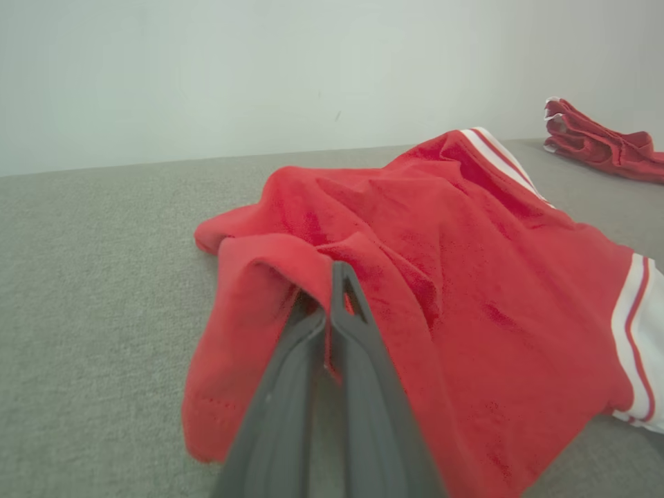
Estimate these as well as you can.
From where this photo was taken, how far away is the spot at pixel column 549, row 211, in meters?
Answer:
0.273 m
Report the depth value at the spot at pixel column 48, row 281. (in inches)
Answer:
7.7 in
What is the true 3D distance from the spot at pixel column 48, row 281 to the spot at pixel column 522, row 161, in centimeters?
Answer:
48.3 cm
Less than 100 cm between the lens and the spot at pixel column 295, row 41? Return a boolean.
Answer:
True
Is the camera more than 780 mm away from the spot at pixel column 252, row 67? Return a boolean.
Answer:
False
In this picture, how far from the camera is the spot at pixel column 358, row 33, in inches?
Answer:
20.1 in
